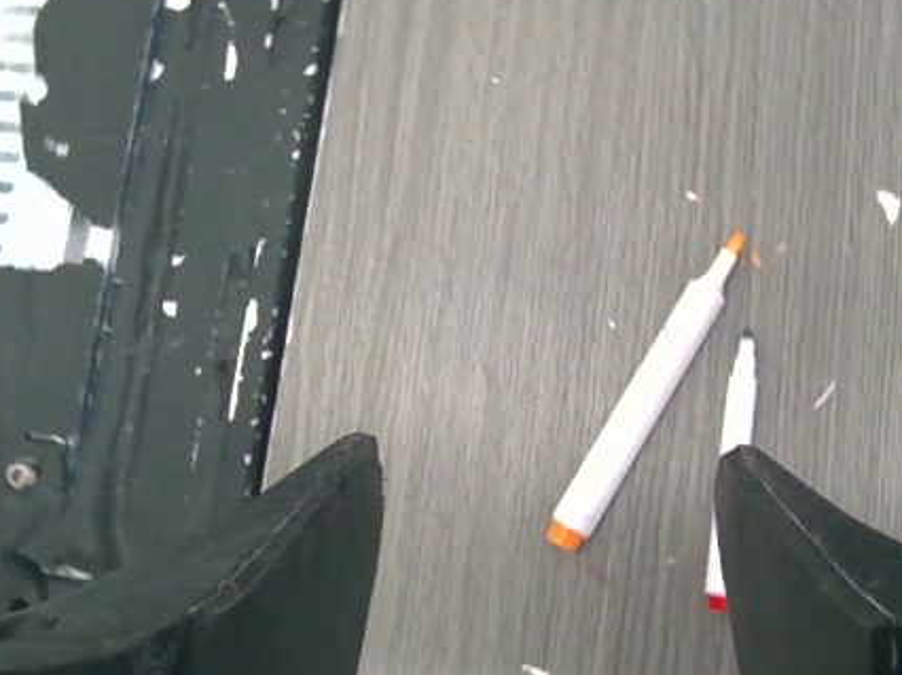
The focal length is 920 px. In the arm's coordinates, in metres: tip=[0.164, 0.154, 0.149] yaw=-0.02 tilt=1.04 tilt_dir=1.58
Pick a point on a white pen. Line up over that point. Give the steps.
White pen: pixel (657, 375)
Where the gripper would land: (573, 486)
Gap right in the image ≈ 0.026 m
Gap up in the image ≈ 0.035 m
Image right, in the arm's axes = (cos(yaw), sin(yaw)) = (cos(-0.02), sin(-0.02)) = (1.000, -0.020)
Image up, in the arm's axes = (-sin(yaw), cos(yaw)) = (0.020, 1.000)
Move = gap right · image right + gap up · image up = 0.026 · (1.000, -0.020) + 0.035 · (0.020, 1.000) = (0.027, 0.034) m
New position = tip + move = (0.164, 0.154) + (0.027, 0.034) = (0.191, 0.188) m
Length of the move = √(0.027² + 0.034²) = 0.043 m
Lined up before the move (within 0.02 m)? 0.043 ≥ 0.02, so no
